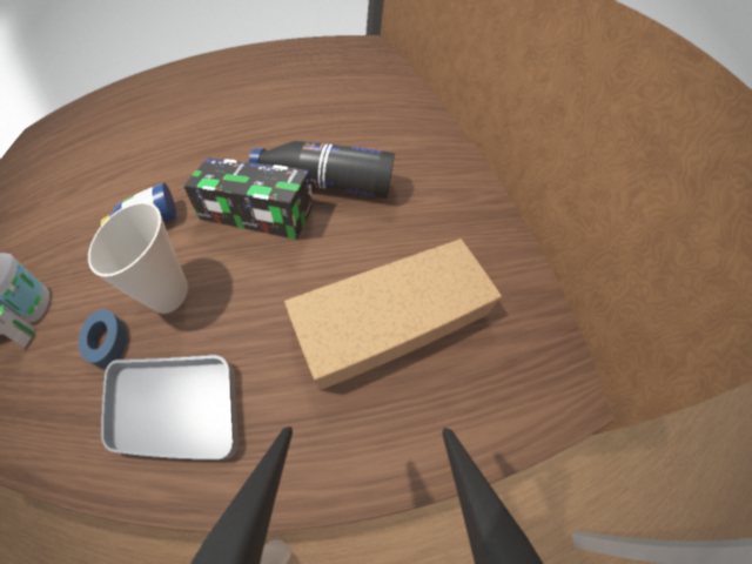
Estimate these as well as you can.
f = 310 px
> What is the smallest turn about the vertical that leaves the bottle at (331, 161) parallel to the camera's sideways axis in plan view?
9 degrees
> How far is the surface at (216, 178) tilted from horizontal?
0 degrees
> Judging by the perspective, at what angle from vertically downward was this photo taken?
32 degrees
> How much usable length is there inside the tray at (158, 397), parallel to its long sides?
13 cm
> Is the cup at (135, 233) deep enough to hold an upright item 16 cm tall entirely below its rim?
nope
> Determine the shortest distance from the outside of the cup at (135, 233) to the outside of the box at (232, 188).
7 cm
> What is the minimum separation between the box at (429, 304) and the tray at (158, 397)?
7 cm
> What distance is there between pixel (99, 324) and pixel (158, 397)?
11 cm
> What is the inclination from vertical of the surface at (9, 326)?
0 degrees
